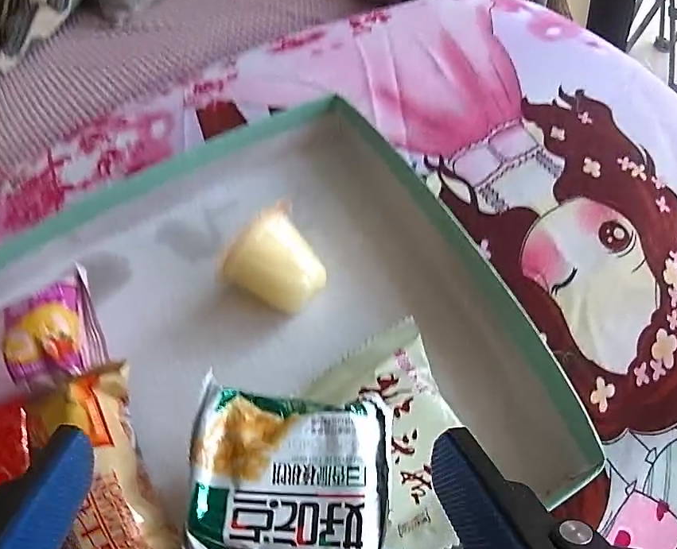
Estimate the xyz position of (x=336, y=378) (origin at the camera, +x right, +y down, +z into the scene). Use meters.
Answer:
(0.000, 0.040, 0.186)

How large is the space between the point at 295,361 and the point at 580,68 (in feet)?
0.95

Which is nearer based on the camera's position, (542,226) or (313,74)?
(542,226)

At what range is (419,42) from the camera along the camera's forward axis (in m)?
0.33

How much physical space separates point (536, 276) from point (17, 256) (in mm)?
280

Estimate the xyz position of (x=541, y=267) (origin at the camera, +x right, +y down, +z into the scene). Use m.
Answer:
(0.098, -0.004, 0.221)

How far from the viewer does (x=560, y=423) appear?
169 millimetres

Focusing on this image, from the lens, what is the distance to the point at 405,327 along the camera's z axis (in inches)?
7.74

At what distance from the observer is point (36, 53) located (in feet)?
1.31

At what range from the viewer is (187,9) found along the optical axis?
15.82 inches

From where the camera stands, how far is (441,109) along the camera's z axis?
29.0 centimetres

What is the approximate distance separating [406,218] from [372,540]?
0.15 metres

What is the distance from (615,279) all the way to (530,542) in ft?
0.59

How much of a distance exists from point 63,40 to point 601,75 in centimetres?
48.8

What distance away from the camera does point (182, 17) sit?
0.40 metres

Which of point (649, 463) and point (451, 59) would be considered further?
point (451, 59)

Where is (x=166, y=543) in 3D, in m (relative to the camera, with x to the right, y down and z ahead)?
(-0.055, 0.091, 0.139)

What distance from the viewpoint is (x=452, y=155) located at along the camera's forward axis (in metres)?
0.27

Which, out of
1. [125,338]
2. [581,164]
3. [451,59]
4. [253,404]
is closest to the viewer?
[253,404]

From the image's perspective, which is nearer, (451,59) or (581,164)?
(581,164)

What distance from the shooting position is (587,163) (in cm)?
25.4

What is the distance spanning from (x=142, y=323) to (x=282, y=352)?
7.4 cm

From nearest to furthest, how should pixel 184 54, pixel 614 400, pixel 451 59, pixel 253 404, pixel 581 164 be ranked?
1. pixel 253 404
2. pixel 614 400
3. pixel 581 164
4. pixel 451 59
5. pixel 184 54
